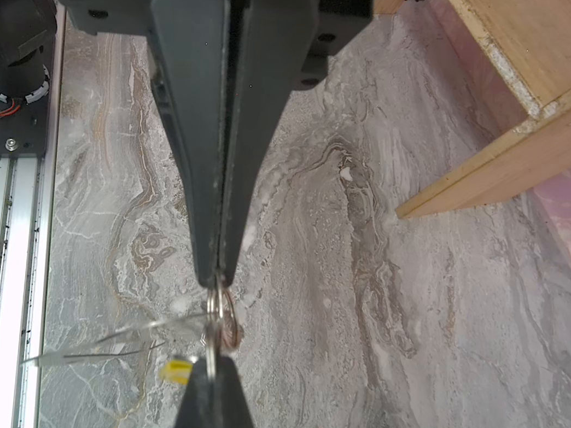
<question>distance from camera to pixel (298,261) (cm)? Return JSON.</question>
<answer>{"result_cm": 47.0}</answer>
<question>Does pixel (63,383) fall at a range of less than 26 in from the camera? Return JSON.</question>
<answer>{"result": true}</answer>
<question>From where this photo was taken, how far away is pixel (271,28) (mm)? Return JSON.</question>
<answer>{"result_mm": 96}</answer>
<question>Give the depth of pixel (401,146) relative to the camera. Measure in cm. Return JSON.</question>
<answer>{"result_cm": 61.2}</answer>
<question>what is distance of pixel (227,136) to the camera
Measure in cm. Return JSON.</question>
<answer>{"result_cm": 10.3}</answer>
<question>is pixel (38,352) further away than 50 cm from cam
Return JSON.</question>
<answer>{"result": false}</answer>
